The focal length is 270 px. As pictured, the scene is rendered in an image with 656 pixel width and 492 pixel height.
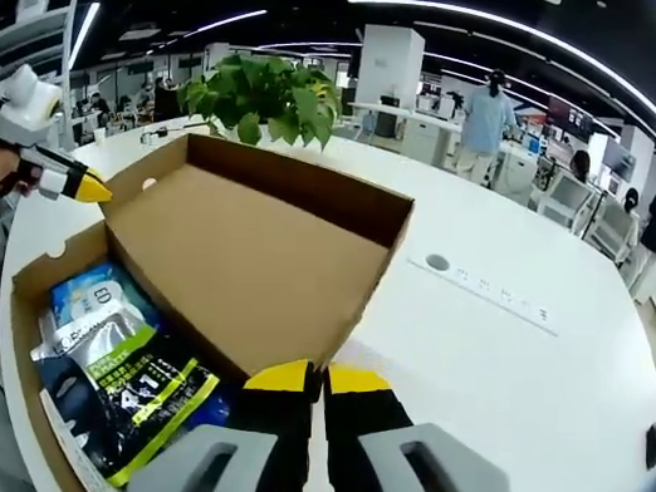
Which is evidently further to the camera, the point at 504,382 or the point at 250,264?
the point at 504,382

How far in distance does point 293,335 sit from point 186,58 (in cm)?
727.9

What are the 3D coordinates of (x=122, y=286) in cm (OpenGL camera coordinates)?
(-22.7, -4.6, -22.7)

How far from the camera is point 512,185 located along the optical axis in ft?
7.34

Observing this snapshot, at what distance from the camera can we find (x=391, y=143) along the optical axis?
4.15 meters

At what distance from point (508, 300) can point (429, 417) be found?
244 mm

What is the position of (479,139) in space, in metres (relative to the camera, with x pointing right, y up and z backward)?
(1.434, 0.994, -2.060)

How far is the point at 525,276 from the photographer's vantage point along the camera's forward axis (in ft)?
1.29

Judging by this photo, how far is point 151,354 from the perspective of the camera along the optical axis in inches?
6.18

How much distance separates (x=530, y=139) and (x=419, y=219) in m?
5.23

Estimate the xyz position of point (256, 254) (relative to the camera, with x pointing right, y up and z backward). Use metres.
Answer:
(-0.057, -0.007, -0.209)

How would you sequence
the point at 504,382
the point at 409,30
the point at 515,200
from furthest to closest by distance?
the point at 409,30
the point at 515,200
the point at 504,382

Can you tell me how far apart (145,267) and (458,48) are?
662.4 centimetres

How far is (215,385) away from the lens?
0.480 feet

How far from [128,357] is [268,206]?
0.19 m

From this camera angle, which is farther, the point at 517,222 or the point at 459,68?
the point at 459,68

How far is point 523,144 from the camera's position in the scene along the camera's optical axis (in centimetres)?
384.9

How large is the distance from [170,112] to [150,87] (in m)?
3.97

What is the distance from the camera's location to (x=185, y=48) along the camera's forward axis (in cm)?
439.7

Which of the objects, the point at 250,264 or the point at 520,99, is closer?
the point at 250,264

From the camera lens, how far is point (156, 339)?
17.2 centimetres

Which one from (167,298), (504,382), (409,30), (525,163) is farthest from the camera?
(409,30)

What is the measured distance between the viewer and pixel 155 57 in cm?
406.2
